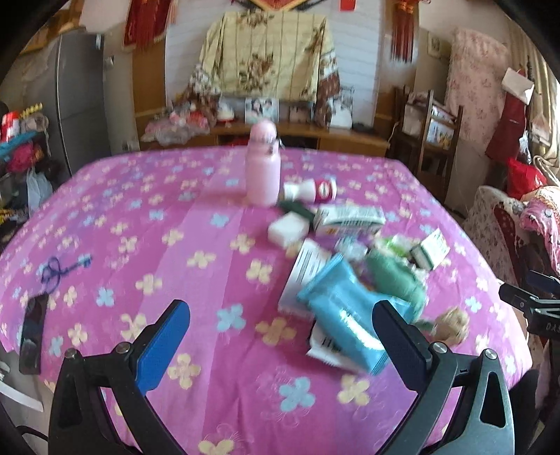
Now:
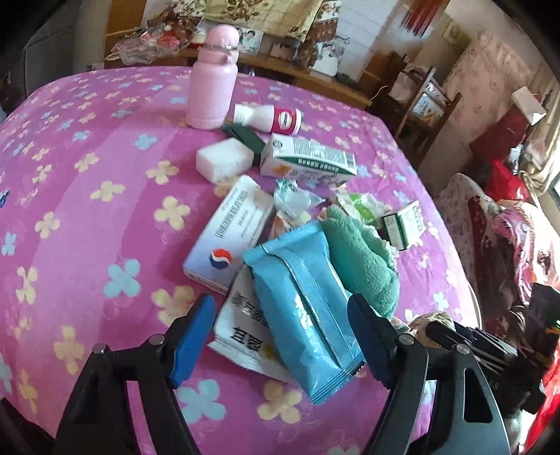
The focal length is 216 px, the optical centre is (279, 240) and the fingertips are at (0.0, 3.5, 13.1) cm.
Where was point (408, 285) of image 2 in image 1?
[441, 297]
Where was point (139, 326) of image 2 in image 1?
[247, 348]
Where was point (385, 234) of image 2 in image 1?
[415, 262]
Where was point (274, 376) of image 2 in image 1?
[348, 367]
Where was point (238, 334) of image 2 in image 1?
[326, 342]
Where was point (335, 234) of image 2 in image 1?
[374, 268]
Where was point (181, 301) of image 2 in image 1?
[278, 328]
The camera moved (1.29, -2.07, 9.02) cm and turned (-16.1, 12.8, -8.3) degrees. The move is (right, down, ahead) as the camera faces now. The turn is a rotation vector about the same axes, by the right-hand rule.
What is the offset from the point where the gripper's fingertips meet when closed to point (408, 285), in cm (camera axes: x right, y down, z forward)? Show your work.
In image 1: (441, 297)
Lens distortion: too large to triangulate
Estimated depth: about 24.4 cm
Right of the camera: about 17.2 cm
Down from the camera: about 5.9 cm
Offset = (right, down, depth) - fingertips = (17.2, 5.9, 24.4) - (0.0, 3.5, 13.1) = (17.2, 2.4, 11.3) cm
Would closing now pinch that exact spot? no
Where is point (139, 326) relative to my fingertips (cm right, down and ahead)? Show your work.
In image 1: (247, 348)
Lens distortion: too large to triangulate
Estimated depth: about 13.1 cm
Right of the camera: about -10.9 cm
Down from the camera: about 6.6 cm
Offset = (right, down, depth) - fingertips = (-10.9, 6.6, 13.1) - (0.0, 3.5, 13.1) = (-10.9, 3.1, 0.0) cm
Would closing now pinch that exact spot? no
